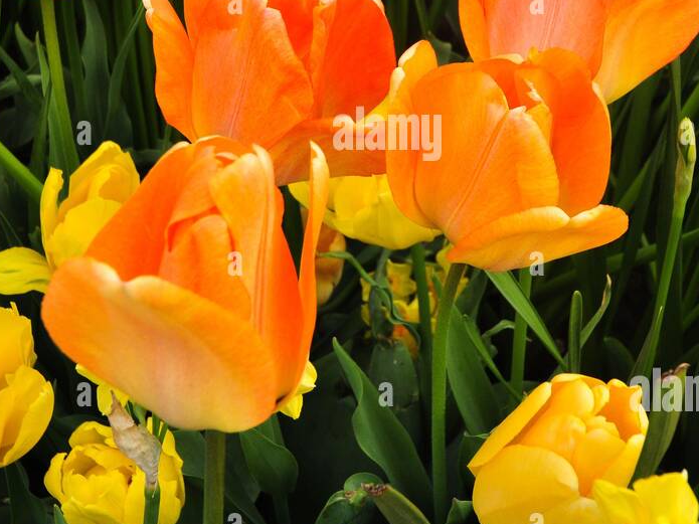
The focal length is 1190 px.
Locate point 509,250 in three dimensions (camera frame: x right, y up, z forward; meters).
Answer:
(0.06, 0.00, 0.47)

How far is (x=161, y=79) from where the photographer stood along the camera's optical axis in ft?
1.70

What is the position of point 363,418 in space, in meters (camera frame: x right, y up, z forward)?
(0.01, -0.08, 0.64)

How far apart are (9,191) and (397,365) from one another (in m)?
0.29

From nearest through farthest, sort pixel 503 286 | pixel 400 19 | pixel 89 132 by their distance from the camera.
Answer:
pixel 503 286 < pixel 89 132 < pixel 400 19

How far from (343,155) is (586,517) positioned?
181 mm

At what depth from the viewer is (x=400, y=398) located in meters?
0.73

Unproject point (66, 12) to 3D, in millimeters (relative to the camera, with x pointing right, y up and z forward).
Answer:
(-217, 191, 912)

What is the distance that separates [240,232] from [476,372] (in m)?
0.33

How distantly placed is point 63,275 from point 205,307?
4 centimetres

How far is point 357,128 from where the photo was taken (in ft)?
1.57

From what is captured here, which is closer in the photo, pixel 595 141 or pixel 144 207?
pixel 144 207

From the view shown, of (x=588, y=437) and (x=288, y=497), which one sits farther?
(x=288, y=497)

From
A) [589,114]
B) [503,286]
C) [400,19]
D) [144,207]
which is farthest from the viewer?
[400,19]

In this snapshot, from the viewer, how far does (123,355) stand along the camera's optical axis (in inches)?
15.1

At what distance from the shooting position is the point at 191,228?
14.3 inches

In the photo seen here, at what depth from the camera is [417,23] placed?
1.06 meters

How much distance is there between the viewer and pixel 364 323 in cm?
82

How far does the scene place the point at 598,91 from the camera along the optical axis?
500 millimetres

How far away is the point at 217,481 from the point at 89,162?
254 millimetres

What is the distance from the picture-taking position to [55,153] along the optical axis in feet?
2.38

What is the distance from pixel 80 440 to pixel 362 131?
0.84 ft

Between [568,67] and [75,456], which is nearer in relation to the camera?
[568,67]
